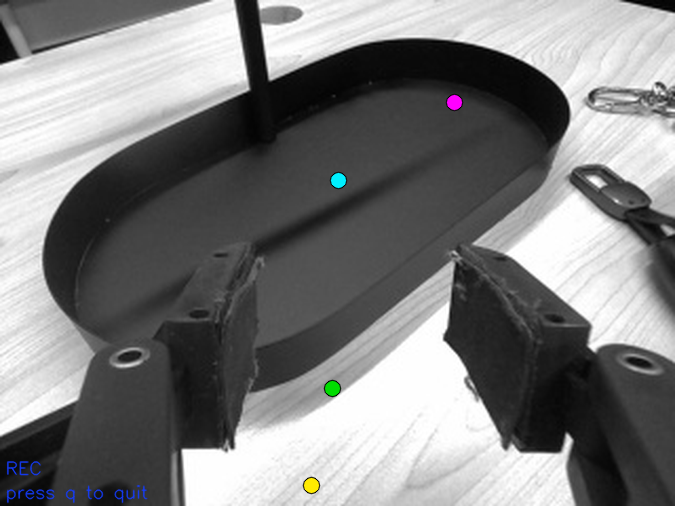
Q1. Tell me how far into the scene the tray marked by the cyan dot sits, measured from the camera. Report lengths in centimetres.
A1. 26.2

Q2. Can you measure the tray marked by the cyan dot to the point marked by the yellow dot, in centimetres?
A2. 16.2

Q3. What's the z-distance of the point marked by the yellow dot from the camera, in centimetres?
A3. 15.4

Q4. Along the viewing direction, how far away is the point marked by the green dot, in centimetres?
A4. 17.8

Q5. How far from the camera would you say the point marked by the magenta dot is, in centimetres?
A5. 32.0

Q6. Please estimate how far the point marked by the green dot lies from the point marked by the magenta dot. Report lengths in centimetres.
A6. 22.7

